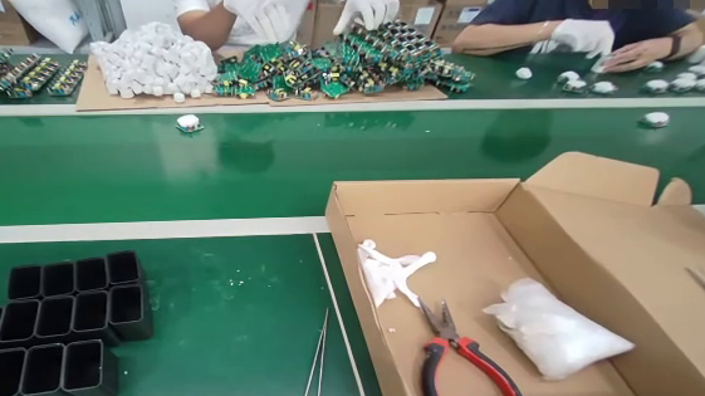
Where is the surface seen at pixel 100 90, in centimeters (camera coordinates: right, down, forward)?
(-51.3, -29.5, 81.6)

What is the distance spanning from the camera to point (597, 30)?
118.3 centimetres

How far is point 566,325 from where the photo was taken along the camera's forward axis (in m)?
0.411

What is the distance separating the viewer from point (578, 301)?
501 millimetres

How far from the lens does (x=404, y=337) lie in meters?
0.413

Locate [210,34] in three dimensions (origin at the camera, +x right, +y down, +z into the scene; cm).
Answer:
(-31.7, -46.4, 96.3)

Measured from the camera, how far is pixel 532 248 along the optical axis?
0.562 meters

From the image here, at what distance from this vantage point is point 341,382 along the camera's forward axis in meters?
0.352

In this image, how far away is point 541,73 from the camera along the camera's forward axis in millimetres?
1305

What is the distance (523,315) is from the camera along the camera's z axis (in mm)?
422

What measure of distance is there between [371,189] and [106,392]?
488mm

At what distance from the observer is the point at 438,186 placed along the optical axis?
680 millimetres

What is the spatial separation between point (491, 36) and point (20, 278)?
4.041 feet

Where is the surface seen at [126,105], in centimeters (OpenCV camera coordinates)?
(-43.7, -24.0, 77.7)

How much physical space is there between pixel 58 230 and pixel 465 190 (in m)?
0.593
